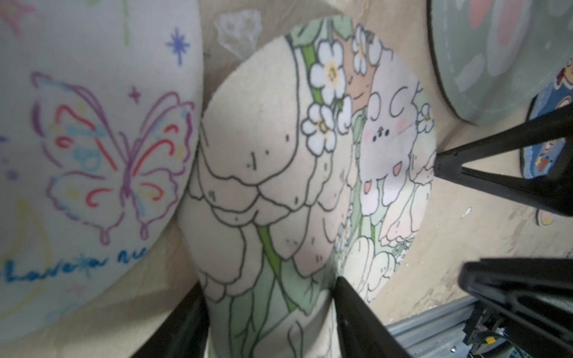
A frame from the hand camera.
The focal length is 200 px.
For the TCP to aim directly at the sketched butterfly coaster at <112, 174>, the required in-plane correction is 5.1 centimeters left and 6.1 centimeters up.
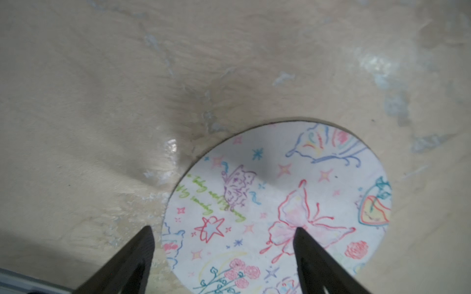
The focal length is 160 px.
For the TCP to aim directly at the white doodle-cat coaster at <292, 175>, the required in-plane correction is 4.4 centimeters right and 1.5 centimeters up.
